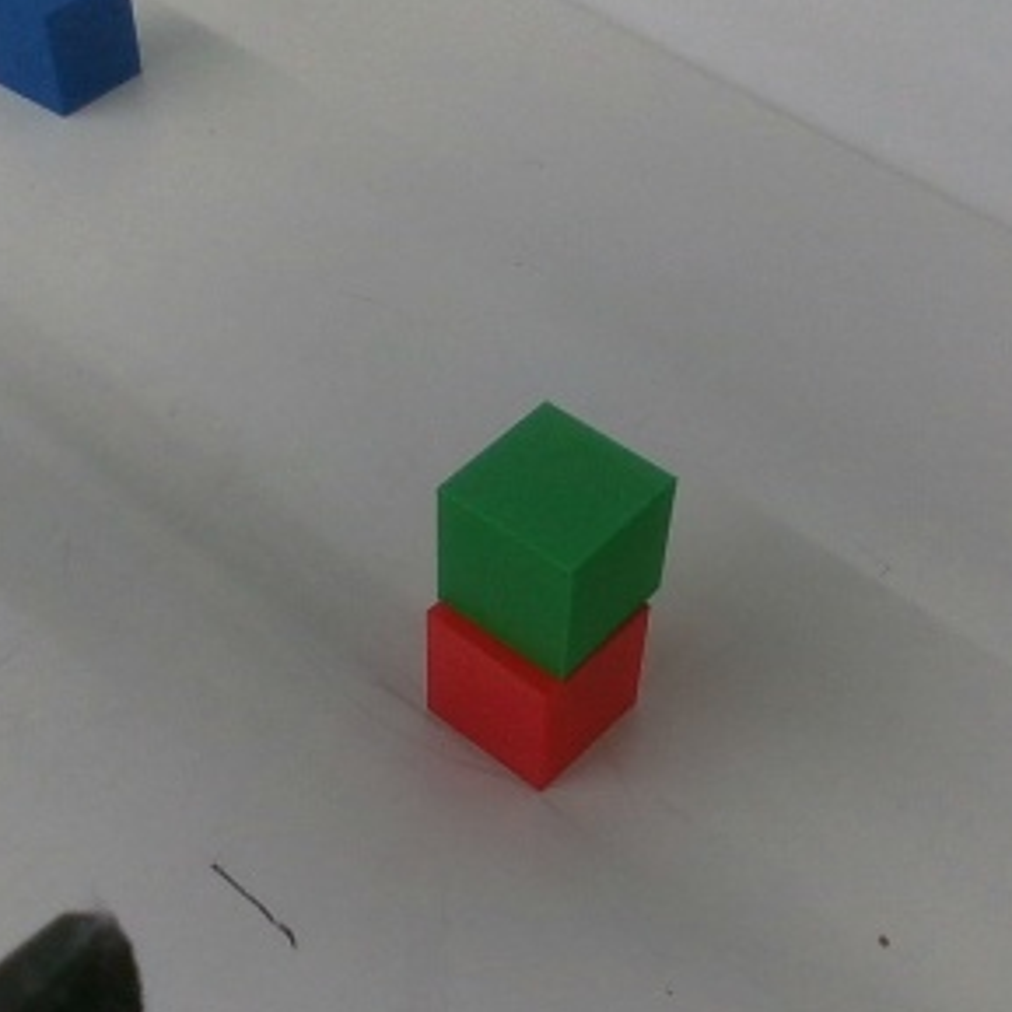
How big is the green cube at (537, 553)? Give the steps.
True span ≈ 6.7 cm
Endpoints: (484, 629), (615, 442)
Span in pixels = √((615 - 484)² + (629 - 442)²) = 228 px
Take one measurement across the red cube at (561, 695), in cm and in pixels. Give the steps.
True span ≈ 6.7 cm
Endpoints: (427, 694), (634, 697)
Span in pixels = √((634 - 427)² + (697 - 694)²) = 207 px
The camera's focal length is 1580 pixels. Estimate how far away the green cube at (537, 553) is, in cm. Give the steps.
Depth = focal length · true span / span in pixels = 1580 · 6.7 / 228 = 46.4 cm
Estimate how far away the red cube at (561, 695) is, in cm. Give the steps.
Depth = focal length · true span / span in pixels = 1580 · 6.7 / 207 = 51.1 cm
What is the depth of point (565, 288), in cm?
66.8
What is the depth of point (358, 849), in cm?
48.2
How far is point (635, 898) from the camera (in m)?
0.48
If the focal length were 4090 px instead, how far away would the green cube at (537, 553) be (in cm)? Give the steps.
Depth = focal length · true span / span in pixels = 4090 · 6.7 / 228 = 120.2 cm
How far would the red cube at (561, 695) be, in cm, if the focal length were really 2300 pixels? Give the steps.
Depth = focal length · true span / span in pixels = 2300 · 6.7 / 207 = 74.4 cm
